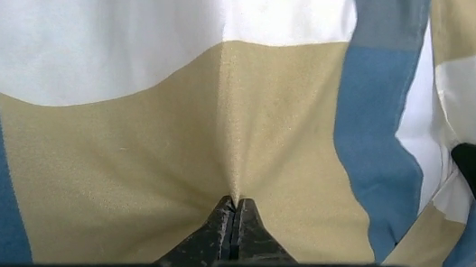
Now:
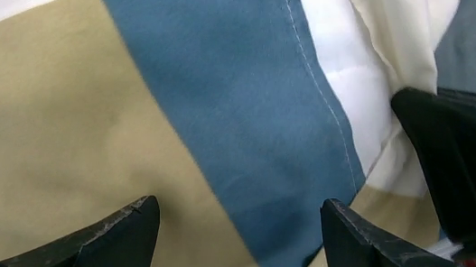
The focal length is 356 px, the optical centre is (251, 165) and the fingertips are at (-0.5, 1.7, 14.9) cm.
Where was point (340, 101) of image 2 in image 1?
[414, 156]
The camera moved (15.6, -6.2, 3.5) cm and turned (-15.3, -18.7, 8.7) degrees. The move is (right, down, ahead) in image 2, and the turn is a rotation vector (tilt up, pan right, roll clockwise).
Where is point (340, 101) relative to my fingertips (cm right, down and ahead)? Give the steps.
In image 1: (414, 156)
Lens distortion: small
Corrected for the turn = (414, 156) rotated by (15.3, 18.7, -8.7) degrees = (591, -2)
Disparity in x = 591 - 340 = 251 px
Pixels from centre = 591 - 251 = 340 px
Depth = (focal length * move right - pixels from centre * move ahead) / disparity = (356 * 15.6 - 340 * 3.5) / 251 = (5553.6 - 1190) / 251 = 4363.6 / 251 = 17.4 cm
Right of the camera = (x - centre x) * depth / focal length = (340 - 251) * 17.4 / 356 = 4.3 cm
Down from the camera = (y - centre y) * depth / focal length = (101 - 165) * 17.4 / 356 = -3.1 cm
Offset = (right, down, depth) - fingertips = (4.3, -3.1, 17.4) - (-0.5, 1.7, 14.9) = (4.8, -4.8, 2.5) cm
Between the fingers? no
